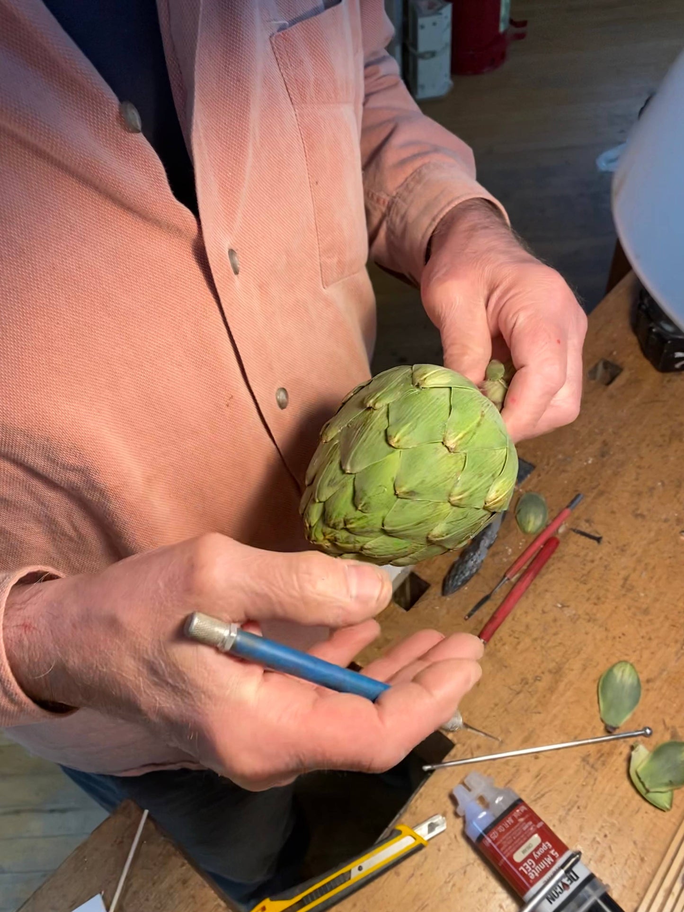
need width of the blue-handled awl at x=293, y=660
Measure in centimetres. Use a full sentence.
From the image, the width of the blue-handled awl at x=293, y=660 is estimated at 1.1 centimetres.

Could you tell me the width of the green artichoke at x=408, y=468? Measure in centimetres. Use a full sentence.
In reality, the green artichoke at x=408, y=468 is 8.8 centimetres wide.

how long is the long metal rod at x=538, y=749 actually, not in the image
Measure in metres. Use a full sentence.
The longest measurement of the long metal rod at x=538, y=749 is around 0.126 metres.

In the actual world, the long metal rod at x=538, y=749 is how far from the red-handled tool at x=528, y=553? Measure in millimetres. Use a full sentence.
The 3D distance between the long metal rod at x=538, y=749 and the red-handled tool at x=528, y=553 comes to 123 millimetres.

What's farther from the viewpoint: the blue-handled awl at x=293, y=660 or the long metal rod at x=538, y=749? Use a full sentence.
Between the long metal rod at x=538, y=749 and the blue-handled awl at x=293, y=660, the one that lies farther from the camera is the long metal rod.

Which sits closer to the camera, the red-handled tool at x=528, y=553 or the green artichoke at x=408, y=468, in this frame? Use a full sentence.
In the comparison between the red-handled tool at x=528, y=553 and the green artichoke at x=408, y=468, the closer to the camera is the green artichoke.

